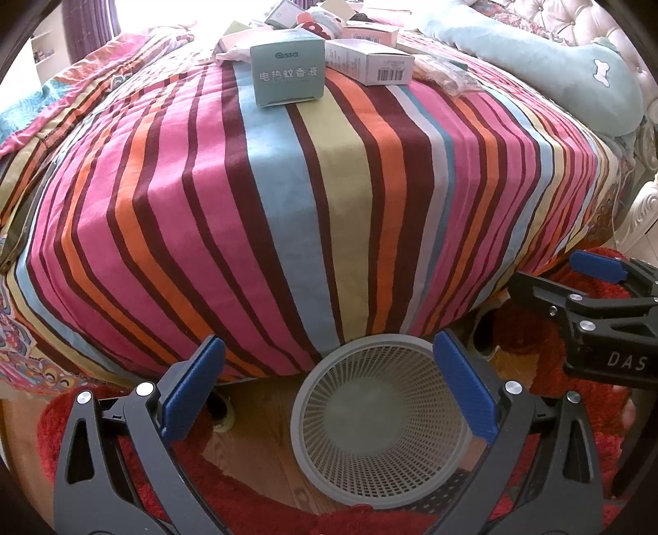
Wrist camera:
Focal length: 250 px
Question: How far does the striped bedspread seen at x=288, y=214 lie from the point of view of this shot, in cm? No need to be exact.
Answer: 14 cm

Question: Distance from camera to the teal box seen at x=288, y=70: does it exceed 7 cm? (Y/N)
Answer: Y

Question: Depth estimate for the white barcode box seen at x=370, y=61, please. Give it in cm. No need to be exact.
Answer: 14 cm

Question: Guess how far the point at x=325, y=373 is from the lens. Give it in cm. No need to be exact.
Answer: 30 cm

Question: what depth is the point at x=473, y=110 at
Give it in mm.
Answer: 165 mm

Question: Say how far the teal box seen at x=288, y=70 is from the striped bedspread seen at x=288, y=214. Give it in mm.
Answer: 92 mm

